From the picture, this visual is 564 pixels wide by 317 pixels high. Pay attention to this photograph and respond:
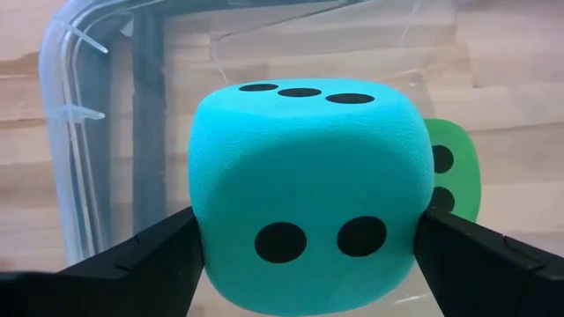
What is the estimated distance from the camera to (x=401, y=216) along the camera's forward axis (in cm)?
8.7

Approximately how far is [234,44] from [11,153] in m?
0.240

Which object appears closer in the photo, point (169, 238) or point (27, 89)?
point (169, 238)

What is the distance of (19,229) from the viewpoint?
26.6 centimetres

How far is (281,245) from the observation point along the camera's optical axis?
86mm

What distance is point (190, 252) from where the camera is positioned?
0.086 m

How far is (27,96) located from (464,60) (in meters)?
0.418

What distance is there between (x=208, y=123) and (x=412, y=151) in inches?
2.35

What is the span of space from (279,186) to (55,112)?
109 mm

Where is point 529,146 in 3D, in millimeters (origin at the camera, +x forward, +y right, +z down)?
(247, 214, -13)

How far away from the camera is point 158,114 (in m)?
0.272

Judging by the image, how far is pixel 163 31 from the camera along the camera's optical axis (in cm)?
27.9

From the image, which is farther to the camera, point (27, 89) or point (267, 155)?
point (27, 89)

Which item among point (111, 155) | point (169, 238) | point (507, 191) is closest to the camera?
point (169, 238)

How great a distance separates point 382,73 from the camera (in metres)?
0.262

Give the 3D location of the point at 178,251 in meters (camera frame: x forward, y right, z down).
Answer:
(0.078, -0.029, 0.025)

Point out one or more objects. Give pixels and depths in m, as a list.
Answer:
- green die (454, 172): 0.168 m
- teal die (307, 194): 0.081 m

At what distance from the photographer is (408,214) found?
87 millimetres
